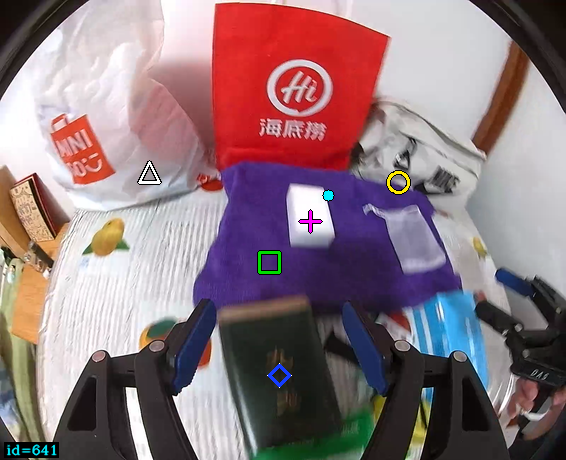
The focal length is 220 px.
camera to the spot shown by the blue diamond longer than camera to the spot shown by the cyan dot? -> No.
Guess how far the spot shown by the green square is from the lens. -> Approximately 235 mm.
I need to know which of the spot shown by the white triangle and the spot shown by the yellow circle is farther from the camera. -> It's the spot shown by the yellow circle.
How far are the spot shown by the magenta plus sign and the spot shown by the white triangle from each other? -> Just about 211 mm.
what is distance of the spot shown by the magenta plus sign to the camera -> 259 mm, roughly.
